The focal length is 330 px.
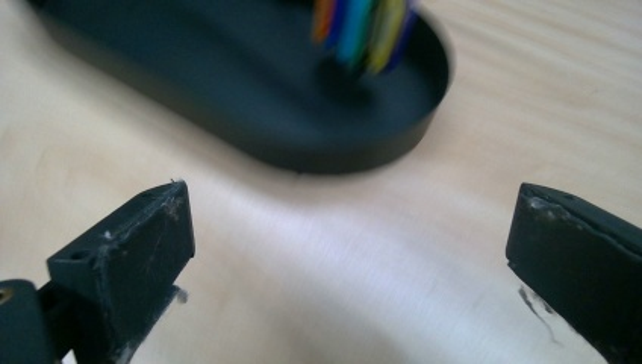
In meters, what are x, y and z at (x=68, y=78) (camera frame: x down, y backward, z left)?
(-0.065, -0.204, 0.157)

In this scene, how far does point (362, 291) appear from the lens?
5.77 inches

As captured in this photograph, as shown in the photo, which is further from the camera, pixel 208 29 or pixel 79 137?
pixel 208 29

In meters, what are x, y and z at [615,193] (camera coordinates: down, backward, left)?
(0.007, -0.188, -0.170)

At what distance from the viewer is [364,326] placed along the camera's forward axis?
5.46 inches

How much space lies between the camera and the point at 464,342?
0.139 metres

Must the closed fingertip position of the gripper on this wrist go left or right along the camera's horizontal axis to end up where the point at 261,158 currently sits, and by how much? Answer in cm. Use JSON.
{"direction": "left", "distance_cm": 3.9}

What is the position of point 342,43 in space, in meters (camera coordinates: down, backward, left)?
(-0.082, -0.196, -0.013)

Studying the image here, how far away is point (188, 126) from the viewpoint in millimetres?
189

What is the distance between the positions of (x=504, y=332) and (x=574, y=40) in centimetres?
26.5

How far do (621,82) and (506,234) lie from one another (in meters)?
0.185

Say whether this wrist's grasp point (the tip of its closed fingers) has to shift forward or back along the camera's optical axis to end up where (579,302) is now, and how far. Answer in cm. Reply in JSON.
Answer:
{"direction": "back", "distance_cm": 4.2}

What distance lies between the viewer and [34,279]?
13.8 cm

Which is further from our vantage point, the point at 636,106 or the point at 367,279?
the point at 636,106

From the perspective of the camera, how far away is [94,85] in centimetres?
20.2

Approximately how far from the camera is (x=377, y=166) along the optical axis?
17.8 centimetres

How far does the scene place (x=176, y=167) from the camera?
174mm

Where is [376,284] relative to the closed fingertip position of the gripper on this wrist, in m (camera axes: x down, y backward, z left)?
(0.040, -0.036, -0.016)

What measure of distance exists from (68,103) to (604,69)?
37.9 cm

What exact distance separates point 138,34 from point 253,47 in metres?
0.082

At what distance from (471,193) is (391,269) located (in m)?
0.066

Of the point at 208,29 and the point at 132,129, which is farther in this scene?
the point at 208,29

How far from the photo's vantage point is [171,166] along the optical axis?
175 mm

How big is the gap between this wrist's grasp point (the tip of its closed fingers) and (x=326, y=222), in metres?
0.053

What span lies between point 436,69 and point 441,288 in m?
0.143

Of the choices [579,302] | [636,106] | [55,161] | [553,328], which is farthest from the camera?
[636,106]

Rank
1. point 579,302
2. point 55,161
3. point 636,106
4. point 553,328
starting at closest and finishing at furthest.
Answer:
point 579,302 < point 553,328 < point 55,161 < point 636,106
